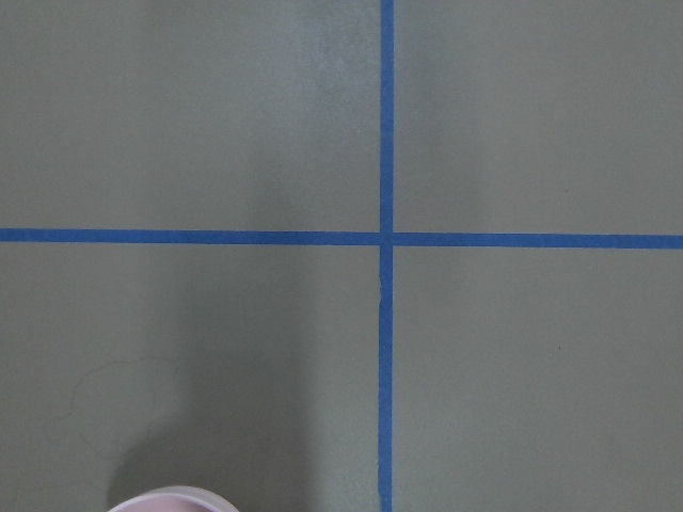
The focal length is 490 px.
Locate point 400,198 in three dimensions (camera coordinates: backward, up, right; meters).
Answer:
(-0.365, 0.041, 0.044)

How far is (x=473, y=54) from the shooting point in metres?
0.37

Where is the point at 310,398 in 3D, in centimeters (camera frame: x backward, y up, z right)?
(-35.7, -10.5, -2.3)

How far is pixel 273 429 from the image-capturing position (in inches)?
14.01

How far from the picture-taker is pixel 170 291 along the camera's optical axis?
1.191ft

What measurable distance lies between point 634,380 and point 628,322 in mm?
42

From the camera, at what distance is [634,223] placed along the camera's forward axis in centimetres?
36.2

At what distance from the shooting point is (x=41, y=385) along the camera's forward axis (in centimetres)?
36.0

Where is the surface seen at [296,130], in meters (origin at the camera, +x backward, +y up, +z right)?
(-0.369, 0.093, -0.034)

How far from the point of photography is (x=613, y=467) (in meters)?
0.35

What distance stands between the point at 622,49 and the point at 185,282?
1.219 feet

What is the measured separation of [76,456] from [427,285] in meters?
0.28

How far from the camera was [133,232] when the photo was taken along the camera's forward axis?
14.41 inches

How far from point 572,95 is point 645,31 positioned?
7.5 cm

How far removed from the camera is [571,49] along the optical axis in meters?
0.37

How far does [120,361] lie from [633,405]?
1.228 feet

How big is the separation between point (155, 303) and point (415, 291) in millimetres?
192

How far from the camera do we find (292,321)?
0.36 metres
